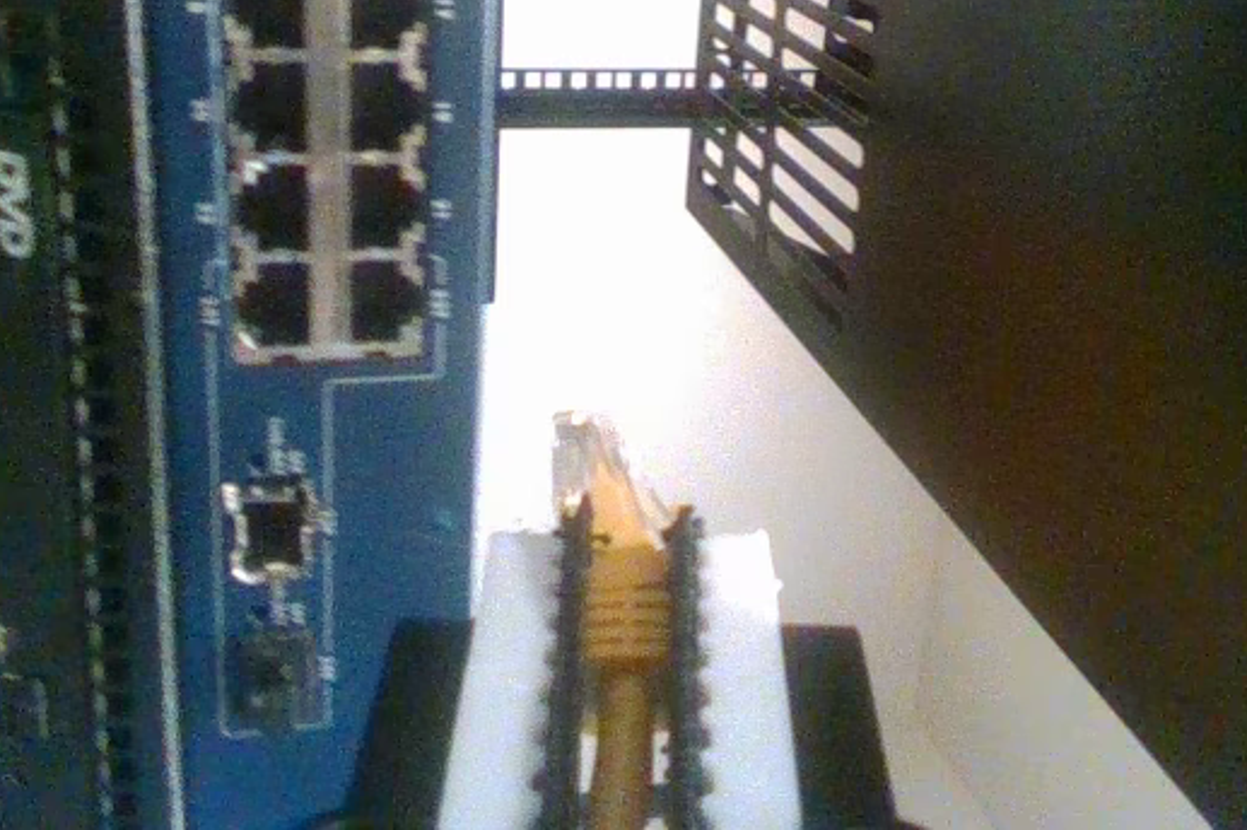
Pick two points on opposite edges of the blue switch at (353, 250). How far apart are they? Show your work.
True size ≈ 4.4 cm
Endpoints: (162, 250), (490, 250)
Size in pixels = 490 - 162 = 328 px
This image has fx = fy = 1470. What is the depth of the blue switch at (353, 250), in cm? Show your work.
Depth = focal length · true size / size in pixels = 1470 · 4.4 / 328 = 19.7 cm
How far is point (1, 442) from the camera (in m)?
0.187
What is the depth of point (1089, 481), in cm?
33.4
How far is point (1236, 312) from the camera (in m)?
0.282
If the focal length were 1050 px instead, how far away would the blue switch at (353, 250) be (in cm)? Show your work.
Depth = focal length · true size / size in pixels = 1050 · 4.4 / 328 = 14.1 cm
